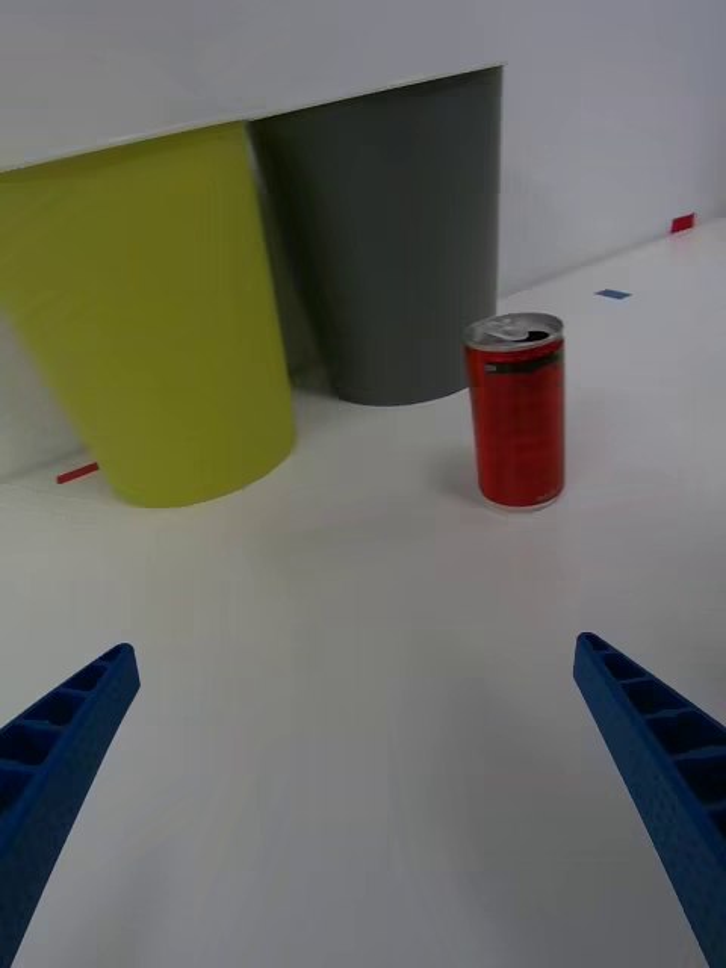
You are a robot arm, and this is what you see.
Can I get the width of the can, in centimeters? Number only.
4.9
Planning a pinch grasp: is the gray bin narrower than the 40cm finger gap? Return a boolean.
True
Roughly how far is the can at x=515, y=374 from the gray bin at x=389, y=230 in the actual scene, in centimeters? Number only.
18.2
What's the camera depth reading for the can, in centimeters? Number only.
30.5
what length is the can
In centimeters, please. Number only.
11.1
